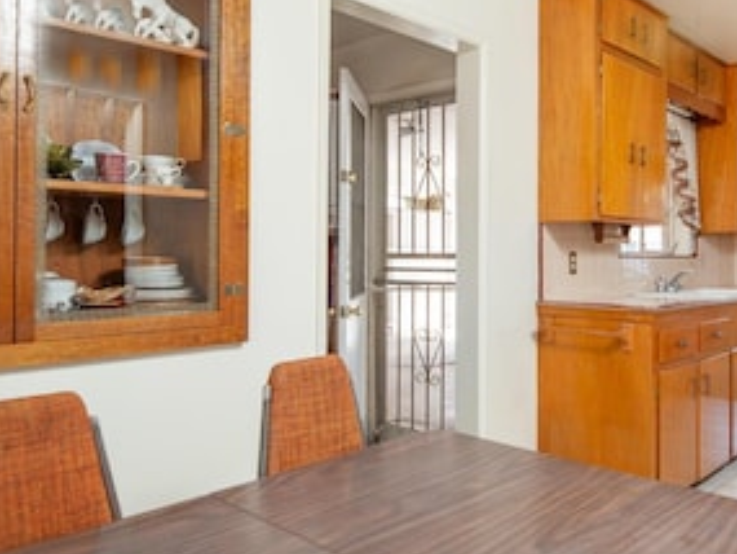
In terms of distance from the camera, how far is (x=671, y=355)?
283cm

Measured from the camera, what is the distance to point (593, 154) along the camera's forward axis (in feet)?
9.67

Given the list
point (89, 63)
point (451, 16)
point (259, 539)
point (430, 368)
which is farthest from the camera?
point (430, 368)

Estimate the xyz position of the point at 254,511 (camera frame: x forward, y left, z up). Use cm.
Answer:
(128, 20, -43)

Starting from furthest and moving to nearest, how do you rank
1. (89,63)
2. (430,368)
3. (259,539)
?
(430,368), (89,63), (259,539)

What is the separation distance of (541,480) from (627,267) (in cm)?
274

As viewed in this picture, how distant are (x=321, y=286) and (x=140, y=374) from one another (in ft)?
2.09

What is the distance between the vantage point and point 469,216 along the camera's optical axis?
2.94 m

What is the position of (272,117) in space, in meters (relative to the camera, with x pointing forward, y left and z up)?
(2.17, 0.28, 0.51)

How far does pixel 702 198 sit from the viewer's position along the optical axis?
4406mm

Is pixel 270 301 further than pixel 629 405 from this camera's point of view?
No

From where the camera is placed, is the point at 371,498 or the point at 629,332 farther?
the point at 629,332

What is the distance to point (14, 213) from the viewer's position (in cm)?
171

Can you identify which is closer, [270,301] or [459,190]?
[270,301]

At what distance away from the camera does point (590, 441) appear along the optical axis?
116 inches

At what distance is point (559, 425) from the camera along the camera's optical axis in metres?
3.07

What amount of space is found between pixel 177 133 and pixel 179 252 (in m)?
0.36

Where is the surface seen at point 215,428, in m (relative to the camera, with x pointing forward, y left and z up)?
(2.08, 0.43, -0.45)

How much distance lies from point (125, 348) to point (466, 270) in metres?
1.52

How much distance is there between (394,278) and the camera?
3.98 meters

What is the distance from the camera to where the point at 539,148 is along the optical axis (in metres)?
3.18

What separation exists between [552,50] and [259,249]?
6.18ft

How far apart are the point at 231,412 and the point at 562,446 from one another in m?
1.70
